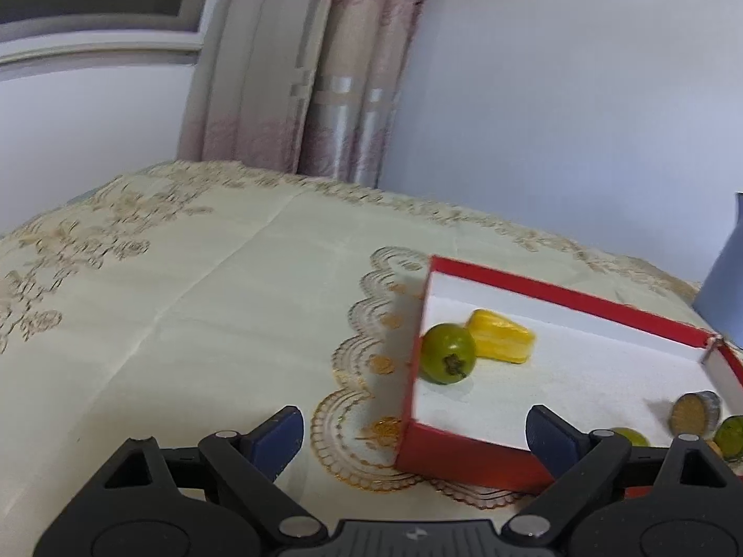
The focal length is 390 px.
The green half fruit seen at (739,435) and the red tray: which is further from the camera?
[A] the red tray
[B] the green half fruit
A

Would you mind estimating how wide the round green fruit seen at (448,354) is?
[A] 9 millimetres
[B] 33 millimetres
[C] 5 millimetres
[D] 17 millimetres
B

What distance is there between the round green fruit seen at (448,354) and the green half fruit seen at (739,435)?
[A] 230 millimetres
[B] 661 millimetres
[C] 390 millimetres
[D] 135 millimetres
A

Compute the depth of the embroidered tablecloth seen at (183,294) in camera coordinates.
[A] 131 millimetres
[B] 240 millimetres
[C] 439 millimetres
B

